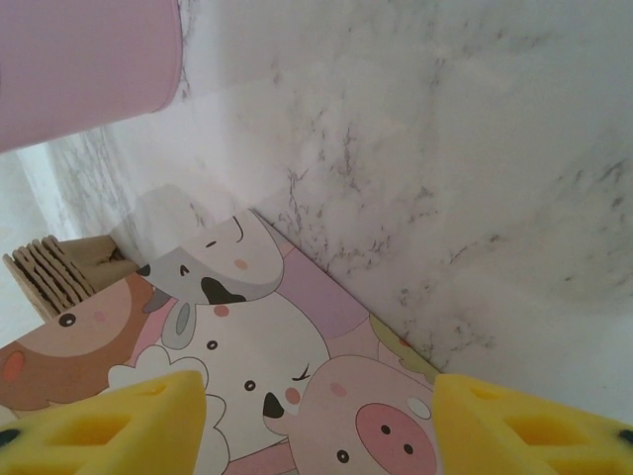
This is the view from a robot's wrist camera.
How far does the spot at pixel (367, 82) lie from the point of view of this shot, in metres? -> Roughly 0.11 metres from the viewpoint.
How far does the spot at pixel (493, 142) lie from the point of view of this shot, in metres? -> Roughly 0.10 metres from the viewpoint.
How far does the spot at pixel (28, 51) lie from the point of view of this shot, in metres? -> Roughly 0.12 metres from the viewpoint.
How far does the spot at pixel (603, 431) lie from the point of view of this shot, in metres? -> Roughly 0.06 metres from the viewpoint.
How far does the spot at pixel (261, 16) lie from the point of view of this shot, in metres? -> Roughly 0.12 metres from the viewpoint.
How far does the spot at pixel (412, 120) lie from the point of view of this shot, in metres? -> Roughly 0.11 metres from the viewpoint.
